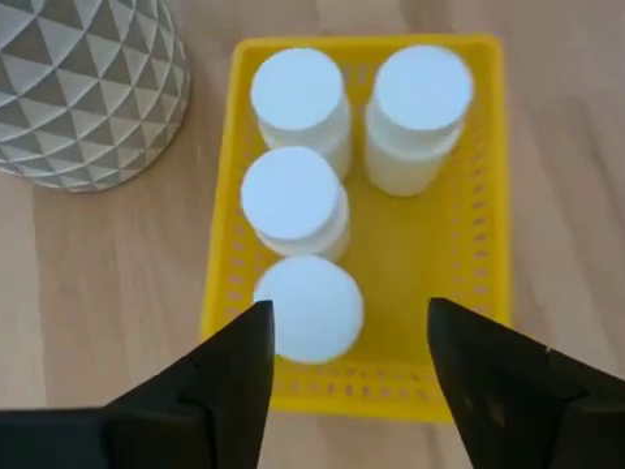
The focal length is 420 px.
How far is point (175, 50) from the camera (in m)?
0.215
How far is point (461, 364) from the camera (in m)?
0.087
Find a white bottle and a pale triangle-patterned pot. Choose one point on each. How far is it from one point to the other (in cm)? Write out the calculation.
White bottle: at (423, 93), depth ≈ 15.3 cm
Pale triangle-patterned pot: at (41, 84), depth ≈ 15.5 cm
Difference in the image plane ≈ 14.1 cm
Depth difference = 15.5 - 15.3 = 0.2 cm
Distance = √(difference in the image plane² + depth difference²) = √(14.1² + 0.2²) = 14.1 cm
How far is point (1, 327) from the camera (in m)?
0.233
